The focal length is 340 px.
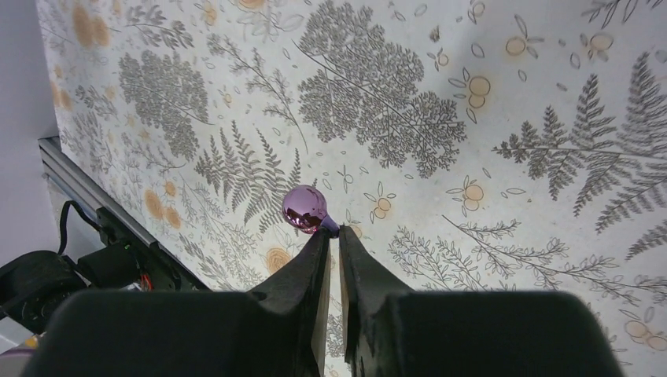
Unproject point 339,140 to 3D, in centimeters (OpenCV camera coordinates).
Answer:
(0.2, -3.7, 24.0)

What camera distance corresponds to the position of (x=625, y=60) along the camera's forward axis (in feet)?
0.475

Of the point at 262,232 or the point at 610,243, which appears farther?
the point at 262,232

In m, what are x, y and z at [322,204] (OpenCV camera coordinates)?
(-0.006, 0.005, 0.141)

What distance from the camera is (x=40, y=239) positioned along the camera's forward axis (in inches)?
27.18

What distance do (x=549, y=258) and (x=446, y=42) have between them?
0.432 ft

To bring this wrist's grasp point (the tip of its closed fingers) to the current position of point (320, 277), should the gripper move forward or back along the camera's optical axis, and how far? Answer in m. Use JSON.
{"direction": "back", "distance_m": 0.042}

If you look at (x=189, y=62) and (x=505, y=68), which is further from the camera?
(x=189, y=62)

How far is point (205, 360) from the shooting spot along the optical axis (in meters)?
0.030

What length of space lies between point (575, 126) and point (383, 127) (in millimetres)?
102

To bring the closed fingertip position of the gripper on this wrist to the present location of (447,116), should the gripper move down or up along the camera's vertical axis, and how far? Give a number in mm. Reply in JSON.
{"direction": "up", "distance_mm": 62}

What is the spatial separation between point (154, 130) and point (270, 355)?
38.5 centimetres

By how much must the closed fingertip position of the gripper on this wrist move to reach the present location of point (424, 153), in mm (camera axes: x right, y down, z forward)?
(54, -42, 59)

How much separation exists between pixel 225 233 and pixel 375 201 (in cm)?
18.9

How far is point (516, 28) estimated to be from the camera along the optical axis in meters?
0.163

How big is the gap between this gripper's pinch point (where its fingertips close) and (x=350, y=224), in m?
0.109

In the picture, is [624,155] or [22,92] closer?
[624,155]

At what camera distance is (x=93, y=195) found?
53.1 cm

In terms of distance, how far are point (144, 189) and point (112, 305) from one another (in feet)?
1.486

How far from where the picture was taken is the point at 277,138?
0.272 m

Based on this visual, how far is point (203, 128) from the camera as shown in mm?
323

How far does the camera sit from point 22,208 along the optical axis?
2.079 ft

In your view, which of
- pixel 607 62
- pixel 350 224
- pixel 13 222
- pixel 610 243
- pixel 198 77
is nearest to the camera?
pixel 607 62

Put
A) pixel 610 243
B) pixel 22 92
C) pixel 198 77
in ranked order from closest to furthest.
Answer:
pixel 610 243
pixel 198 77
pixel 22 92

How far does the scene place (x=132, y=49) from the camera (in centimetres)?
34.8

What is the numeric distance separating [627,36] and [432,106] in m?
0.088

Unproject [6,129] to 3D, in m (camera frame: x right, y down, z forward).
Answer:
(-0.544, -0.103, 0.555)
